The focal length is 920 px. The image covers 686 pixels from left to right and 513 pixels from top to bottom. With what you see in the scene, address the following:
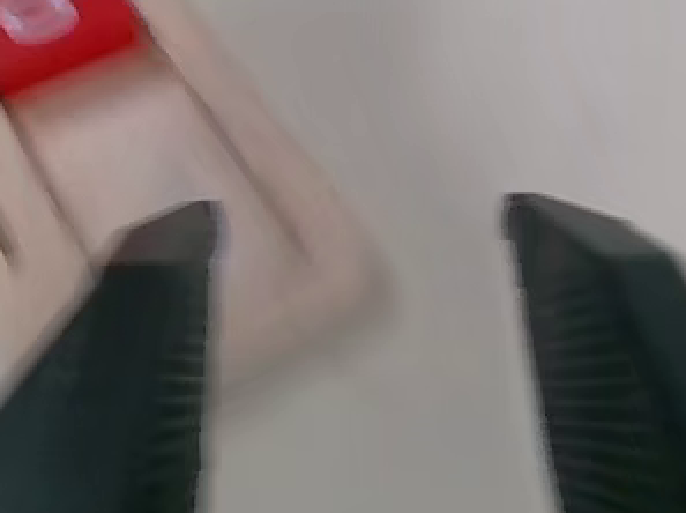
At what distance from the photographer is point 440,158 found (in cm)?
18.9

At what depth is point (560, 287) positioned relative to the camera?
0.088 m

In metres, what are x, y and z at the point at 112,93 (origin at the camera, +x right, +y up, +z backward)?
(-0.047, 0.033, -0.181)

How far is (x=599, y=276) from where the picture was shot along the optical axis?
0.079 m

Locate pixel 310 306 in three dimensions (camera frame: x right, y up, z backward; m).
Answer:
(-0.006, -0.008, -0.160)

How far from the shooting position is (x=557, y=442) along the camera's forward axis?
8.9 cm

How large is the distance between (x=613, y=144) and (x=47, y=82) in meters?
0.117

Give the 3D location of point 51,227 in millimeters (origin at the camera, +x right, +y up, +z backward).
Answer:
(-51, 5, -160)

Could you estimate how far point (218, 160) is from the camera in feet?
0.576

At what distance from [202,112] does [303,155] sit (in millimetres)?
22

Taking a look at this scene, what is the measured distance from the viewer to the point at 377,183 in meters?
0.186

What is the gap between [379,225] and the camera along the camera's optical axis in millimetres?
181

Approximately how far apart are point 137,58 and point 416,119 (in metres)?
0.060

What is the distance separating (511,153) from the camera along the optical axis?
0.189 meters

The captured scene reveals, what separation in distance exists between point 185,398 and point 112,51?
0.416ft

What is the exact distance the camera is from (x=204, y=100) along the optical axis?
18.3 centimetres

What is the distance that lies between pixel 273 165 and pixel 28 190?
46 millimetres
